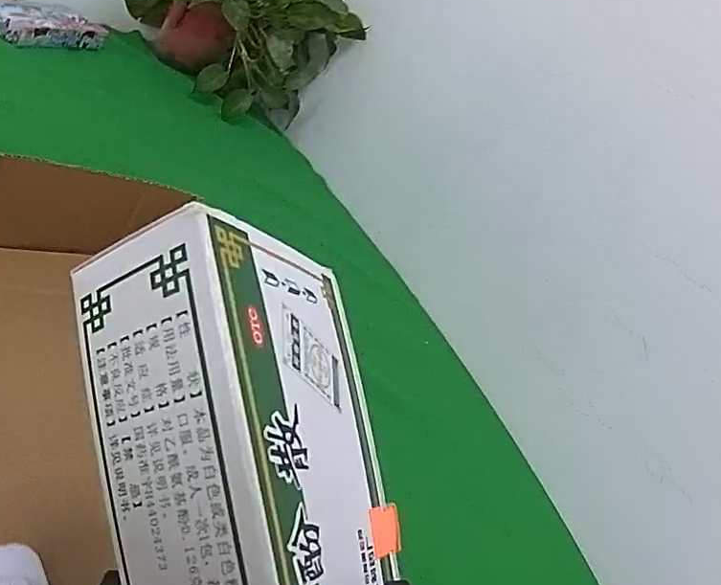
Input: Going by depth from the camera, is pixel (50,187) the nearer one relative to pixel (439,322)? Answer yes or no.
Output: Yes
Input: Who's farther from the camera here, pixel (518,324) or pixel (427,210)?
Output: That would be pixel (427,210).
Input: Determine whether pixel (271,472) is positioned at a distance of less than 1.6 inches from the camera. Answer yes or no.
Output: No
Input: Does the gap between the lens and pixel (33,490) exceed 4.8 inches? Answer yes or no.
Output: Yes
